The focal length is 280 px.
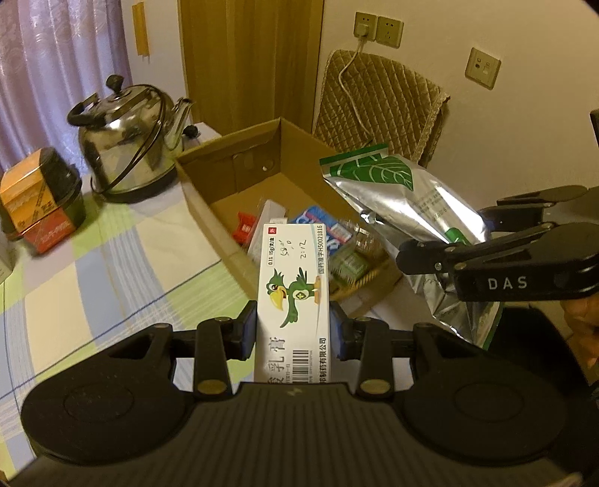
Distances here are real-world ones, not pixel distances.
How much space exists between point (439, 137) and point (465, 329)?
718mm

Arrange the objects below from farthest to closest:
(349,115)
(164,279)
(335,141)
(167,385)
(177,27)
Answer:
(335,141) > (349,115) > (177,27) > (164,279) > (167,385)

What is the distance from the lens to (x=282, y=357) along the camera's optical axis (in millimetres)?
129

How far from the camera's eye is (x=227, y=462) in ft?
0.12

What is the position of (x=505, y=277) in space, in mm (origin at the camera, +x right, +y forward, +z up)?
(98, 100, -18)

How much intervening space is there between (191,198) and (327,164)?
26.4 cm

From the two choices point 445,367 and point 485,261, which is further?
point 485,261

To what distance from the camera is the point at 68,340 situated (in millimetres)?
313

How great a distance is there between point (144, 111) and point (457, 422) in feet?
1.82

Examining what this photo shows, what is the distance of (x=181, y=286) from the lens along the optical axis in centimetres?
40.1

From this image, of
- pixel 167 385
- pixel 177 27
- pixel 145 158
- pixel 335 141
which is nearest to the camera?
pixel 167 385

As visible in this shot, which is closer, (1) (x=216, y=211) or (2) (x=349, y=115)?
(1) (x=216, y=211)

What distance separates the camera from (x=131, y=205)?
19.97 inches

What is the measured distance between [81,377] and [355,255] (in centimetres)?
35.7

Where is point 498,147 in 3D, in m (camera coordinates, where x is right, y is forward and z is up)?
(0.553, 0.571, 0.243)

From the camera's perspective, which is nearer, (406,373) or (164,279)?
(406,373)

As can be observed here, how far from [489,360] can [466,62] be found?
77.3 cm

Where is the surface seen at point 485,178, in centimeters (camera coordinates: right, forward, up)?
(55.1, 64.9, 17.2)

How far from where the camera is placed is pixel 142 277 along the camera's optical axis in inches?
15.92

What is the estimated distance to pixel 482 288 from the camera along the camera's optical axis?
0.11 metres

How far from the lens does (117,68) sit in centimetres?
100.9

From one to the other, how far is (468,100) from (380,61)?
0.900 ft

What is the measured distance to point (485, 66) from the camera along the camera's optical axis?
47.5 centimetres
